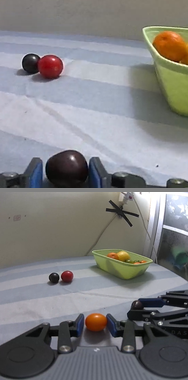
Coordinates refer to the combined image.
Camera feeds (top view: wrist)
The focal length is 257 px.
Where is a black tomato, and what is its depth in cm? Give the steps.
Position in the image: (30, 62)
Opposite edges: (29, 74), (31, 53)
Span in pixels = √((31 − 29)² + (74 − 53)²) = 21 px
Actual span ≈ 2.6 cm
Distance = focal length × actual span / span in pixels = 257 × 2.6 / 21 = 31.8 cm
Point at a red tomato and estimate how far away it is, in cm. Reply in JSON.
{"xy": [50, 66], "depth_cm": 29.5}
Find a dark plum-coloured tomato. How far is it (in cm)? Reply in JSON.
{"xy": [67, 169], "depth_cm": 13.3}
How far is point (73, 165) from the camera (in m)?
0.134
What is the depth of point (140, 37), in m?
0.491
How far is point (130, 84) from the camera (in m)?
0.282
